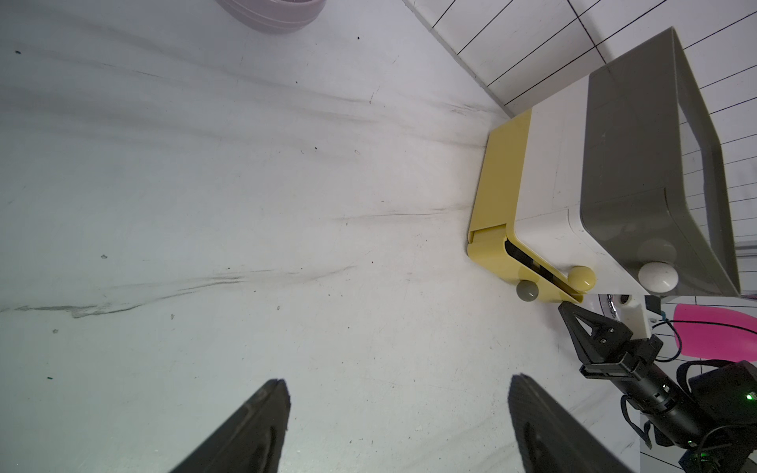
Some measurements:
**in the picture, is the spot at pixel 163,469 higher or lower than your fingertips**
lower

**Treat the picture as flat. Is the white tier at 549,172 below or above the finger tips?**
above

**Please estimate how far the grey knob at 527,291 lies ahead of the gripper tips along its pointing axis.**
248 millimetres

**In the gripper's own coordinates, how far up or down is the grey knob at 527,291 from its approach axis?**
down 151 millimetres

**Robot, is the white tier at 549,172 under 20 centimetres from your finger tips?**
no

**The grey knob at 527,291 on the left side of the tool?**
no

